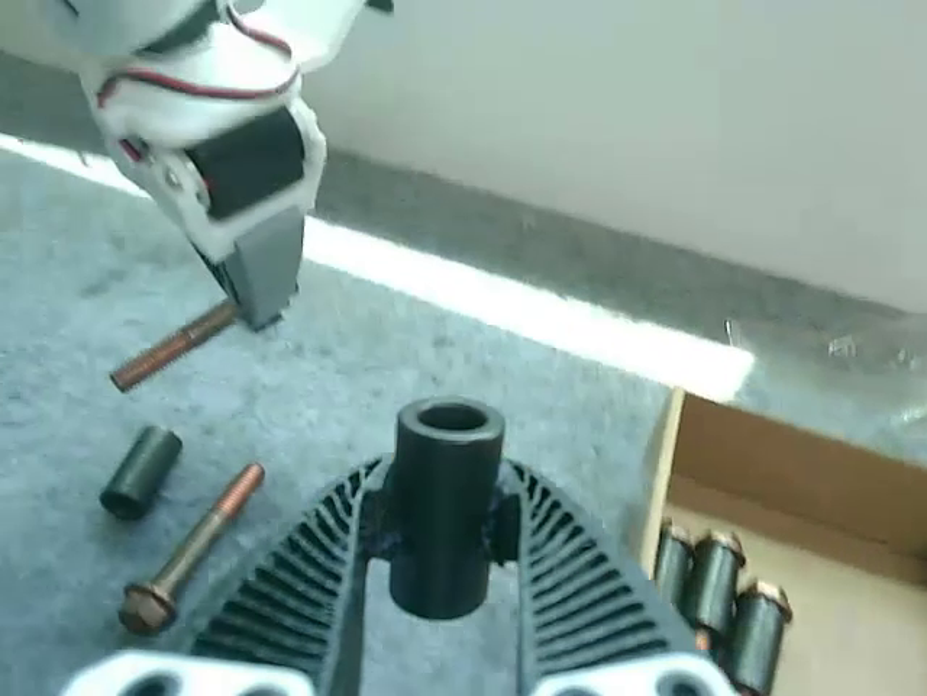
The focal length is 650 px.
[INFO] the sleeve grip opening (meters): 0.020
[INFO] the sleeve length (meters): 0.040
